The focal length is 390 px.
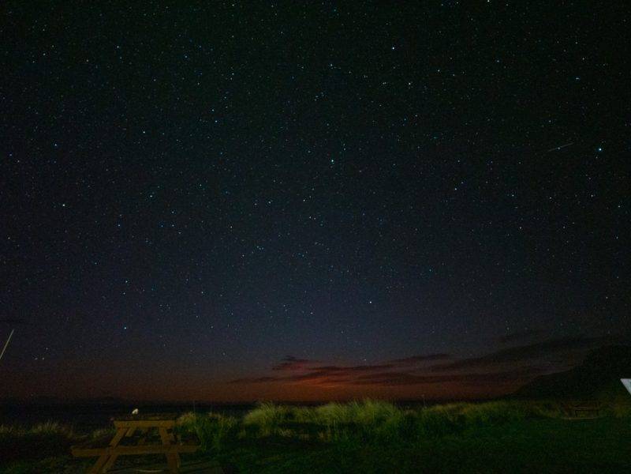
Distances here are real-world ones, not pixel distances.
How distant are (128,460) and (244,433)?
10.6 ft

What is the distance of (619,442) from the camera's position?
5754 mm

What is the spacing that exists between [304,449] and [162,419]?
2822mm

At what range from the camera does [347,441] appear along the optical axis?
312 inches

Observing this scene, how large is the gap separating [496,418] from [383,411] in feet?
10.5

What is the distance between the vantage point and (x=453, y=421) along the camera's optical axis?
10.6 m

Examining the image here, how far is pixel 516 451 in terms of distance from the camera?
532 centimetres

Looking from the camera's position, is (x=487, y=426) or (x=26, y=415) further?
(x=26, y=415)

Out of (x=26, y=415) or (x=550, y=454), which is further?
(x=26, y=415)

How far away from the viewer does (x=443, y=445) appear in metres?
5.98

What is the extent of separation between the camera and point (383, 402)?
43.3 feet

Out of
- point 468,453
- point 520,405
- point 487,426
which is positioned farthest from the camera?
point 520,405

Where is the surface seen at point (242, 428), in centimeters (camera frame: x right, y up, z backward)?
(-195, -512, -1041)

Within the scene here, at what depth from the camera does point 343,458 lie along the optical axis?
5539 mm

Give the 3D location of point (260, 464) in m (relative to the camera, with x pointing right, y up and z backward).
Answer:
(-0.87, -3.60, -6.18)

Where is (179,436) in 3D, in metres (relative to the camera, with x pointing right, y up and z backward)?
(-3.33, -4.87, -9.51)

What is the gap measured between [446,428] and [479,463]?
5204mm

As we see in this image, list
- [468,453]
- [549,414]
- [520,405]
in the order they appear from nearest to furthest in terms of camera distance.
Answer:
1. [468,453]
2. [549,414]
3. [520,405]

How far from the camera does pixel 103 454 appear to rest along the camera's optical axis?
5109mm

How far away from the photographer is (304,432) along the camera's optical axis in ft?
31.6

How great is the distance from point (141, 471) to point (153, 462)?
708mm

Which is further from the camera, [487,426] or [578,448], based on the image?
[487,426]

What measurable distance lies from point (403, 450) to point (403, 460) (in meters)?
0.79
